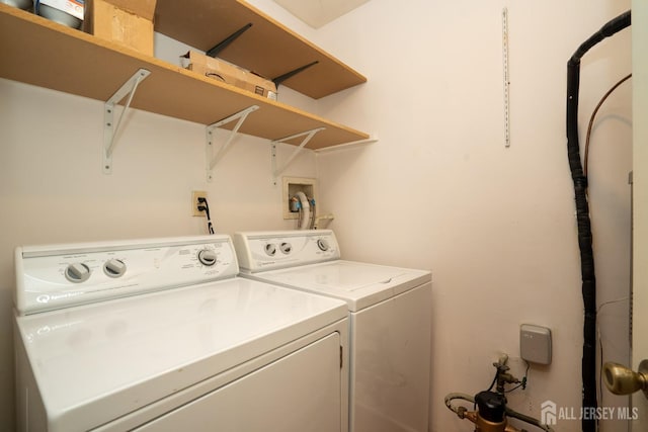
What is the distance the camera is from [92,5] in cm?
83

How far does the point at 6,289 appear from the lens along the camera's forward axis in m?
0.90

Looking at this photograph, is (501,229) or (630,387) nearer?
(630,387)

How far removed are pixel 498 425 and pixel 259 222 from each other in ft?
4.62

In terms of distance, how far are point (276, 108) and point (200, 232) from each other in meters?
0.68

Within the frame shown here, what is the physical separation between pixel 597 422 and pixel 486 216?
2.77 feet

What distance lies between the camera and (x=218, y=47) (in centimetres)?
140

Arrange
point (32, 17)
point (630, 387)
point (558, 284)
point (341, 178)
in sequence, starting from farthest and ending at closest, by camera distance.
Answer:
point (341, 178), point (558, 284), point (32, 17), point (630, 387)

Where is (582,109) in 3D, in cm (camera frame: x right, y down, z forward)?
(100, -41, 111)

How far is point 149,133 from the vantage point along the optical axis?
4.01ft

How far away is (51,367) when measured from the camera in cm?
49

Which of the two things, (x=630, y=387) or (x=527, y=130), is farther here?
(x=527, y=130)

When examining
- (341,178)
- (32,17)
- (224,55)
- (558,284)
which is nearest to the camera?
(32,17)

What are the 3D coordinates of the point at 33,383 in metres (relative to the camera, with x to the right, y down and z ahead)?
(-0.48, 0.28, 0.48)

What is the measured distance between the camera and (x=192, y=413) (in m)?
0.52

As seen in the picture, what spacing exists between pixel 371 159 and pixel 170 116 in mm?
1068

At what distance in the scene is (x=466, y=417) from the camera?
121 cm

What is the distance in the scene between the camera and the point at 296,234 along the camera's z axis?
1522 millimetres

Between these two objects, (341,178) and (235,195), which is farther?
(341,178)

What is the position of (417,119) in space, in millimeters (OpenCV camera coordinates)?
(500, -514, 1531)

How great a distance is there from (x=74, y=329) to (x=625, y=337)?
170cm

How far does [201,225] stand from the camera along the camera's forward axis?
54.5 inches

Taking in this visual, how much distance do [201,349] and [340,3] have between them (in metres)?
1.98
